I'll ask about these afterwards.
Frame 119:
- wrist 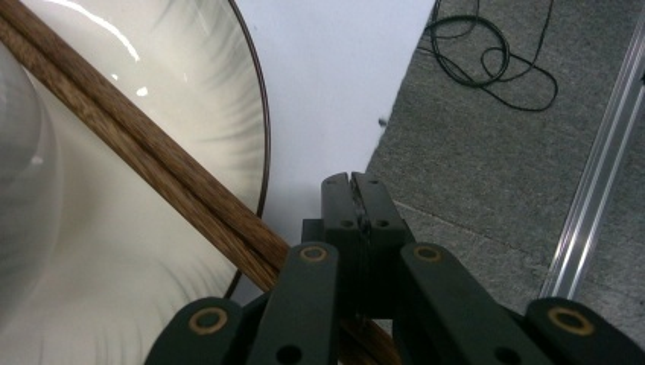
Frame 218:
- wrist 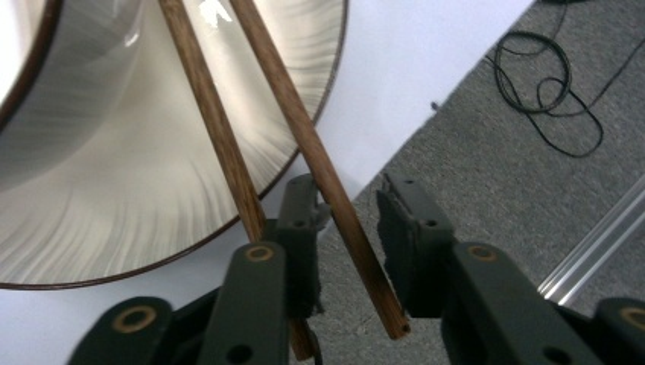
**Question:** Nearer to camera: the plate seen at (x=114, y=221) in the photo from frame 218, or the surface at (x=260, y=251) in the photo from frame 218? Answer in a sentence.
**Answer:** Of the plate seen at (x=114, y=221) in the photo from frame 218 and the surface at (x=260, y=251) in the photo from frame 218, the one in front from the camera's view is the surface at (x=260, y=251) in the photo from frame 218.

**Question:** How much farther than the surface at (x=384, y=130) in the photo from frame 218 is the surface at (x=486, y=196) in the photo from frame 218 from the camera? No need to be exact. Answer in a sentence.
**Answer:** Measured from the camera, the surface at (x=486, y=196) in the photo from frame 218 sits behind the surface at (x=384, y=130) in the photo from frame 218 by 724 millimetres.

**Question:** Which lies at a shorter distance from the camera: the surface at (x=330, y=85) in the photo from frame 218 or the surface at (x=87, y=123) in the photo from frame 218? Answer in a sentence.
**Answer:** Checking the surface at (x=330, y=85) in the photo from frame 218 against the surface at (x=87, y=123) in the photo from frame 218, the one with less depth is the surface at (x=87, y=123) in the photo from frame 218.

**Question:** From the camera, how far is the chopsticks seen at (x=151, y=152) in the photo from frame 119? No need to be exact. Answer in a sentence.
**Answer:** The estimated depth of the chopsticks seen at (x=151, y=152) in the photo from frame 119 from the camera is 106 millimetres.

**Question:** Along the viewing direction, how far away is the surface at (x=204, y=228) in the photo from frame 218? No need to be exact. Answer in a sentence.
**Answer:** The camera's distance to the surface at (x=204, y=228) in the photo from frame 218 comes out to 110 millimetres.

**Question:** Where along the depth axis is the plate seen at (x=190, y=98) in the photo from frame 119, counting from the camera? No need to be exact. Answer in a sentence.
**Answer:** The distance between the lens and the plate seen at (x=190, y=98) in the photo from frame 119 is 120 millimetres.

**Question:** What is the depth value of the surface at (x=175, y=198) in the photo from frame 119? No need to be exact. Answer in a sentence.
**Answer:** From where the picture was taken, the surface at (x=175, y=198) in the photo from frame 119 is about 105 millimetres away.

